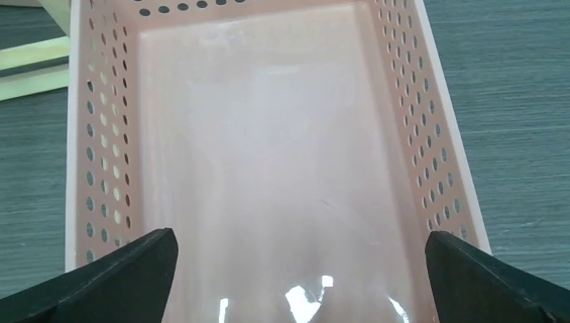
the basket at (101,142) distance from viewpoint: 278 mm
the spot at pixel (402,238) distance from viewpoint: 294 mm
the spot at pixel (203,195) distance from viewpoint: 313 mm
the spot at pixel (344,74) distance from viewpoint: 341 mm
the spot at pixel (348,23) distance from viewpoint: 356 mm
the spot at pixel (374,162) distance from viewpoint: 314 mm
